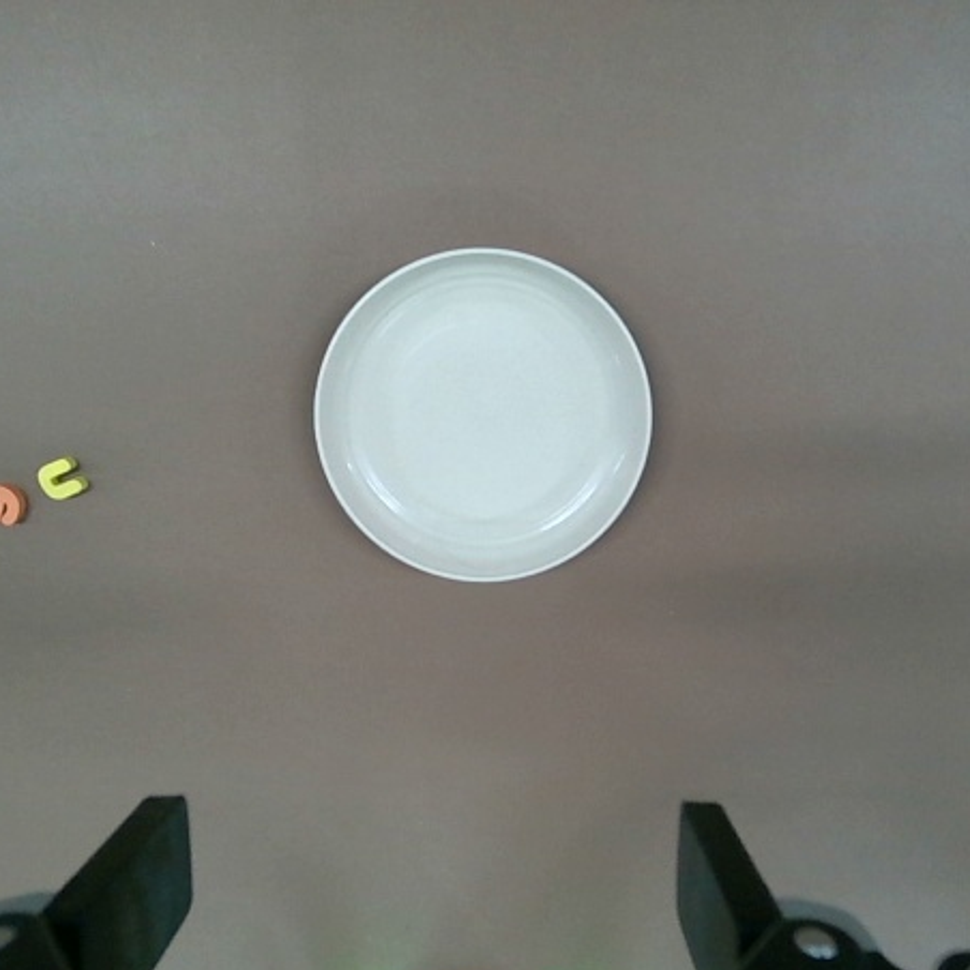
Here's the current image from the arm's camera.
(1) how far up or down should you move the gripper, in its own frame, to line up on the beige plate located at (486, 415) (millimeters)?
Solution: Up 82 millimetres
